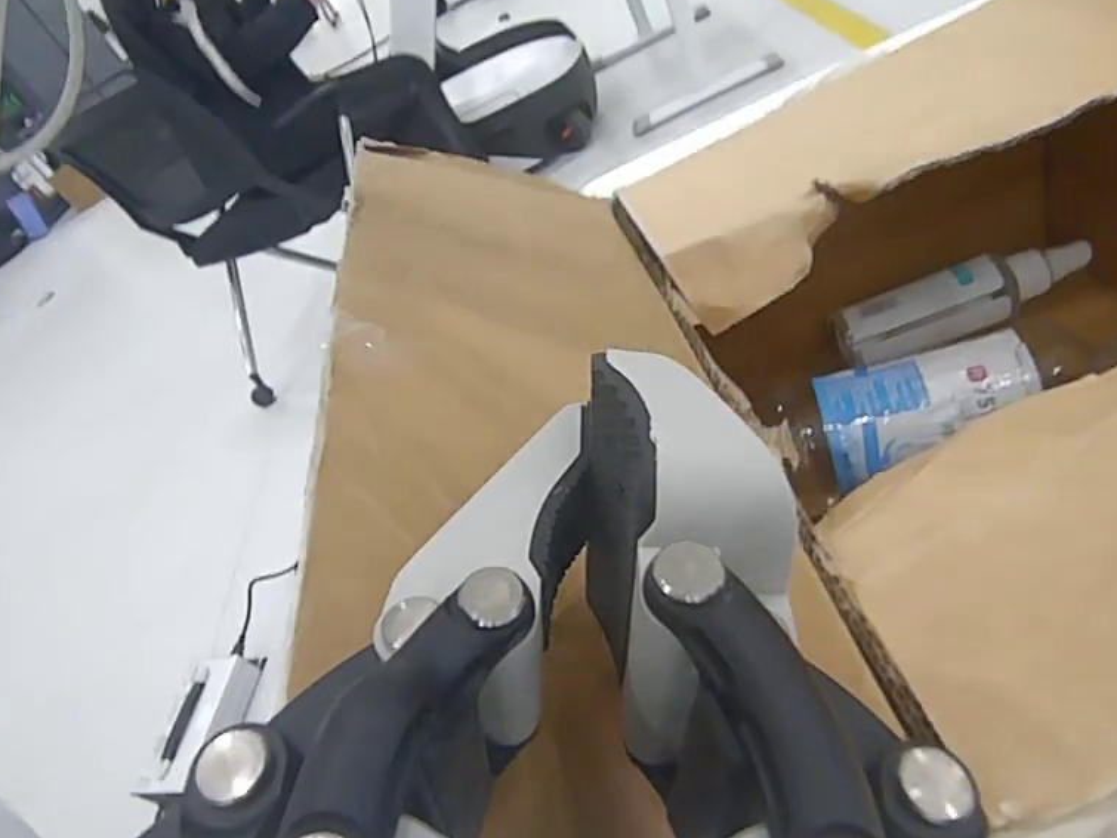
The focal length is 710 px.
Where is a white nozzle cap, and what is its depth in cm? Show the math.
Pixel: (1040, 270)
Opposite edges: (1016, 279), (1090, 249)
Span in the image = sqrt((1090 - 1016)^2 + (279 - 249)^2) = 80 px
Physical span ≈ 4.2 cm
Depth = focal length * physical span / span in the image = 710 * 4.2 / 80 = 37.3 cm
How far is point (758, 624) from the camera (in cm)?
8.0
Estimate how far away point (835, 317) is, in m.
0.374
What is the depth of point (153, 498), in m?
1.838
